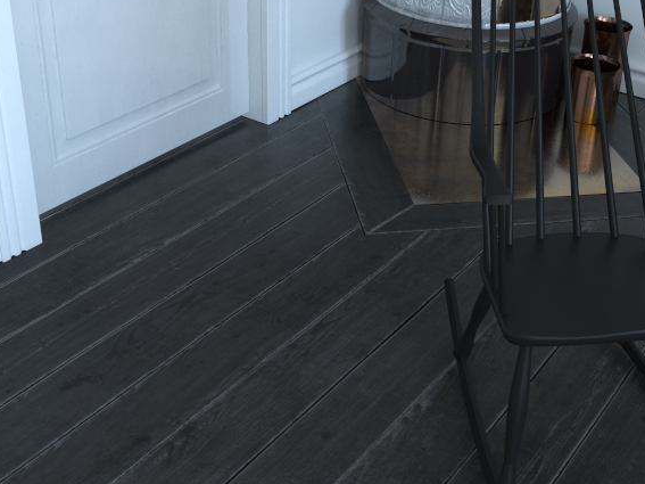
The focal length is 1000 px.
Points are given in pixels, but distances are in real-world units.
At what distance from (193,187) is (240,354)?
796 millimetres

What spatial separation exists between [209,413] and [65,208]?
96cm

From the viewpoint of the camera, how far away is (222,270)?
259 centimetres

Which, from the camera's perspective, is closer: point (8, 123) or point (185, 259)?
point (8, 123)

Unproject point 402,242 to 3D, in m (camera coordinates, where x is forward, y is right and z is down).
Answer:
(2.72, 0.22, 0.00)

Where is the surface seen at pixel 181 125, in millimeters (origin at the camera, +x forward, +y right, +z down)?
(3100, -429, -356)

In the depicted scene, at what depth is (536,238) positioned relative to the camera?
2.13 meters

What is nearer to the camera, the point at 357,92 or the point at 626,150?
the point at 626,150

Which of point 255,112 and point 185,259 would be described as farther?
point 255,112

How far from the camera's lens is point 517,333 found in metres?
1.72

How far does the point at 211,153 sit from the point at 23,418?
4.03 ft

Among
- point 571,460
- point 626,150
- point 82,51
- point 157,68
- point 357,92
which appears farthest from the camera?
point 357,92

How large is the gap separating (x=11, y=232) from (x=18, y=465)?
765 millimetres

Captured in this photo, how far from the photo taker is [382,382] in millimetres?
2225

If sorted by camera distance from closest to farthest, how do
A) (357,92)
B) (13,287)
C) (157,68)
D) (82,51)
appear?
(13,287) < (82,51) < (157,68) < (357,92)

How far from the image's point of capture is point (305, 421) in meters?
2.11

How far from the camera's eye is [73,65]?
2671 mm

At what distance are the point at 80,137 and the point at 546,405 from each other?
1.46 meters

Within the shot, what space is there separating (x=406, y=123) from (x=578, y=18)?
85 centimetres

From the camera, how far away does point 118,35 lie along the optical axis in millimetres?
2765

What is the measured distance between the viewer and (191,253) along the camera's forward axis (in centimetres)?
265

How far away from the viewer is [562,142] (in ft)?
10.7

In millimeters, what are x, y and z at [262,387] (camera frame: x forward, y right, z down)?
(2204, -128, 313)
